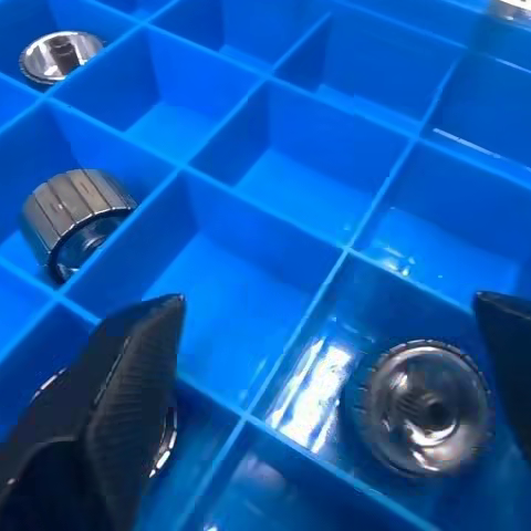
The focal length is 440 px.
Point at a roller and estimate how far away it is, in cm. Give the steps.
Location: (420, 403)
Endpoints: (365, 443), (480, 377)
Size in the image = √((480 - 365)² + (443 - 377)²) = 133 px
Physical size ≈ 3.2 cm
Distance = focal length · physical size / size in the image = 440 · 3.2 / 133 = 10.6 cm
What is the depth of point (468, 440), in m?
0.10
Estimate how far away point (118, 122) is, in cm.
17.4
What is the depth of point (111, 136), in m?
0.14
